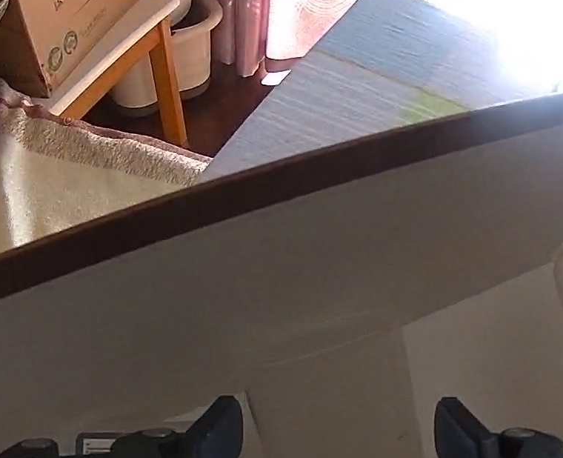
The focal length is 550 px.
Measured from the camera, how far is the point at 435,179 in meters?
0.15

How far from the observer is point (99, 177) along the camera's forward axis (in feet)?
2.17

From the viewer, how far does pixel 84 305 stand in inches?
4.93

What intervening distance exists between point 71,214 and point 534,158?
572 mm

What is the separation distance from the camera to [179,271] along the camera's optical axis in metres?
0.13

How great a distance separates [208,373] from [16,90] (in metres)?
0.81

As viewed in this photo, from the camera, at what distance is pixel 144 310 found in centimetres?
13.7

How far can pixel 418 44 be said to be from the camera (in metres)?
0.35

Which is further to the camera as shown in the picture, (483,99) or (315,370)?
(483,99)

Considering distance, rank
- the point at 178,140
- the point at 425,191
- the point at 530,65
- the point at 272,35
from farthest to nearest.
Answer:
the point at 272,35 > the point at 178,140 > the point at 530,65 > the point at 425,191

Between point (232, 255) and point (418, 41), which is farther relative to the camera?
point (418, 41)

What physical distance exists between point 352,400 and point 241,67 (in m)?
1.36

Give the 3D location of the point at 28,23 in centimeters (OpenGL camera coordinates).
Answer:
(-38.6, 31.3, -73.4)

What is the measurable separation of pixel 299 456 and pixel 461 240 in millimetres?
97

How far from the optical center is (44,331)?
0.413 feet

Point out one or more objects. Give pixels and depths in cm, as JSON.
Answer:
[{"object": "translucent plastic cup", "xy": [338, 432], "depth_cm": 19.5}]

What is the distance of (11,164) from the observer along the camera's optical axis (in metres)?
0.68

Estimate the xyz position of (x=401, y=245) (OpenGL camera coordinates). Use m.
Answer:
(0.037, -0.005, -0.168)
